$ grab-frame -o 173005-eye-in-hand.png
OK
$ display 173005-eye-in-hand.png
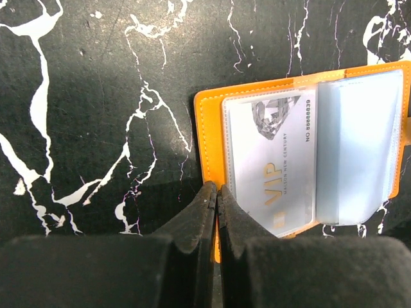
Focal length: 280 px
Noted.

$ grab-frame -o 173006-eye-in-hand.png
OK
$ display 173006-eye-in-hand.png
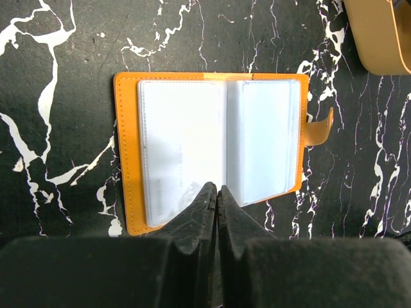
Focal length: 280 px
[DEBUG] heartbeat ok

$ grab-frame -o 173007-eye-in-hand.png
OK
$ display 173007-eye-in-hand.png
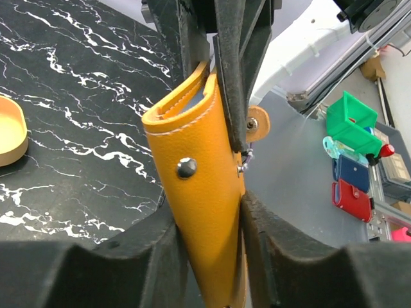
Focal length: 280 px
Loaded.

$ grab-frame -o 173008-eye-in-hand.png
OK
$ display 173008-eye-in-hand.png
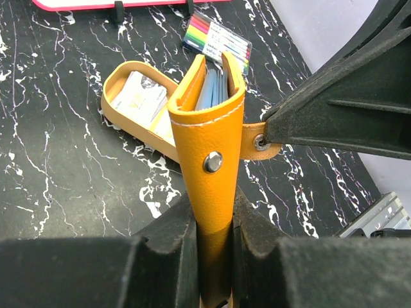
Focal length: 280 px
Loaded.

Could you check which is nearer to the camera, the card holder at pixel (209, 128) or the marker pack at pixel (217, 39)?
The card holder
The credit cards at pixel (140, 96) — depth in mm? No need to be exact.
416mm
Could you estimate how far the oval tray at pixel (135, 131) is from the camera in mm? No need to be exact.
398mm
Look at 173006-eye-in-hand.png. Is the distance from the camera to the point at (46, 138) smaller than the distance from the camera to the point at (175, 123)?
Yes
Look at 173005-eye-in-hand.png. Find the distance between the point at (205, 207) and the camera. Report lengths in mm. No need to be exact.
108mm
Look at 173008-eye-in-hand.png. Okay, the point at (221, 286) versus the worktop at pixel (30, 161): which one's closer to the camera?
The point at (221, 286)
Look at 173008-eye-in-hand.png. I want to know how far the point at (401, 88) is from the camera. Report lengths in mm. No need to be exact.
132mm
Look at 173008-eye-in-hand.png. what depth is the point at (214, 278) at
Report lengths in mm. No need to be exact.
99mm
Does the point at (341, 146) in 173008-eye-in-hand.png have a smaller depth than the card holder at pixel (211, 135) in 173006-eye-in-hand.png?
Yes
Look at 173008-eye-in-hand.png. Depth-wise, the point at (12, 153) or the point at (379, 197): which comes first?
The point at (12, 153)
